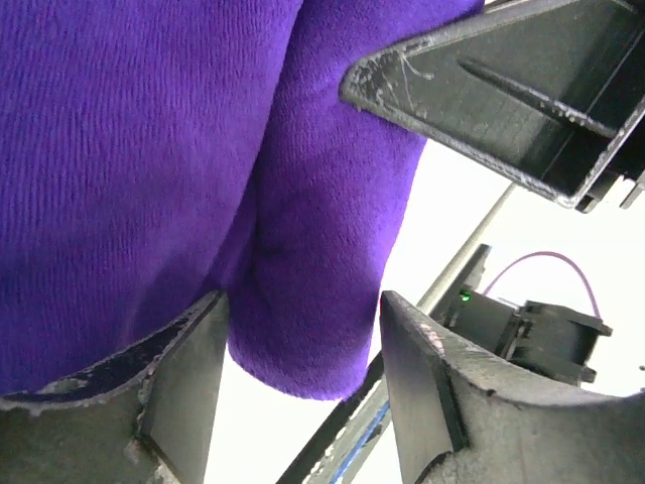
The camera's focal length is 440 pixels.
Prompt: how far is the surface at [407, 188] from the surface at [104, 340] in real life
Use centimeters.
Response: 10.7 centimeters.

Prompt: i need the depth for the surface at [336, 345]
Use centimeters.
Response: 15.3 centimeters.

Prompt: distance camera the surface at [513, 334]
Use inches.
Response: 17.5 inches.

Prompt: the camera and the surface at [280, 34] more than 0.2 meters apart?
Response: No.

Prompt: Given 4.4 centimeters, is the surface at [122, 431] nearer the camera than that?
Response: No.

